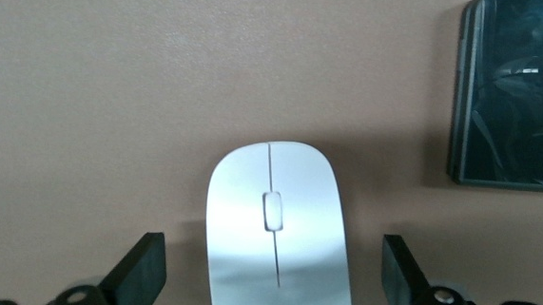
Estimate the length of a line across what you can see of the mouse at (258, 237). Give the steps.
Real size ≈ 5.5 cm
Edge pixels: (206, 241), (344, 232)
Size in the image = √((344 - 206)² + (241 - 232)²) = 138 px
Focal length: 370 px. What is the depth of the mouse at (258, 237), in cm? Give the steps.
Distance from the camera = focal length · real size / size in the image = 370 · 5.5 / 138 = 14.7 cm
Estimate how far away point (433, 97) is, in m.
0.16
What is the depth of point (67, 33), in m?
0.16
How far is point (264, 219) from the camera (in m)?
0.14
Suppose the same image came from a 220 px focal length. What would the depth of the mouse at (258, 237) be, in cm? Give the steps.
Distance from the camera = focal length · real size / size in the image = 220 · 5.5 / 138 = 8.8 cm
